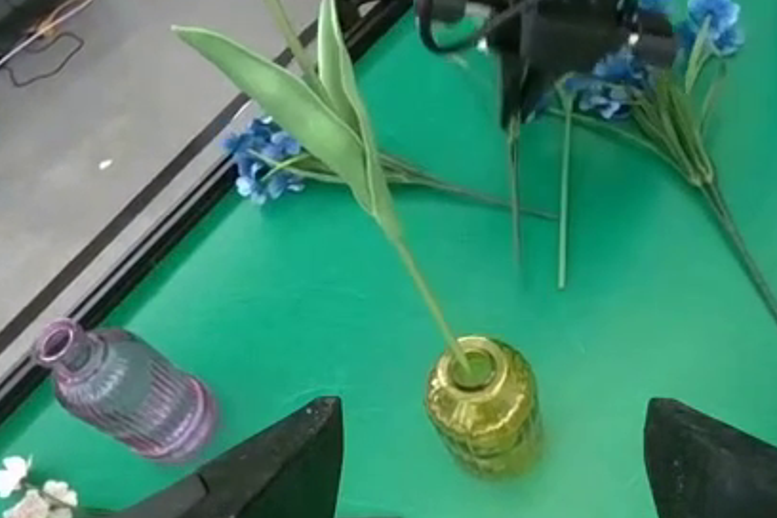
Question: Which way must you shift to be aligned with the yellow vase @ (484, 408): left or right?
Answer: Right

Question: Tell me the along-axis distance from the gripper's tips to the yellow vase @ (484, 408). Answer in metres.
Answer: About 0.180 metres

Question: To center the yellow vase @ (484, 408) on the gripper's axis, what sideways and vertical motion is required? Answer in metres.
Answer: 0.022 metres to the right, 0.092 metres down

